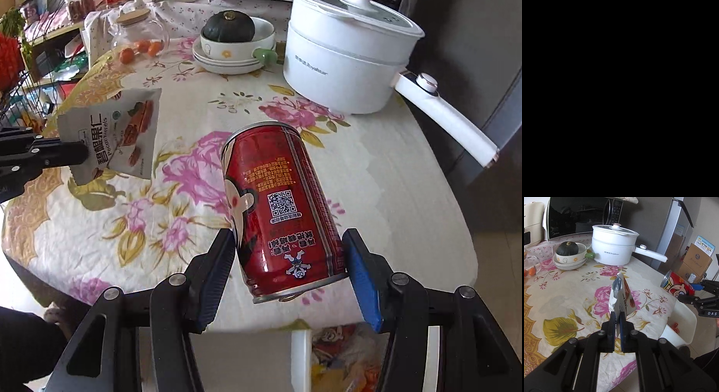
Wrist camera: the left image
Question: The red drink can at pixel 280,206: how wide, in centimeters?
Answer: Close to 4.5 cm.

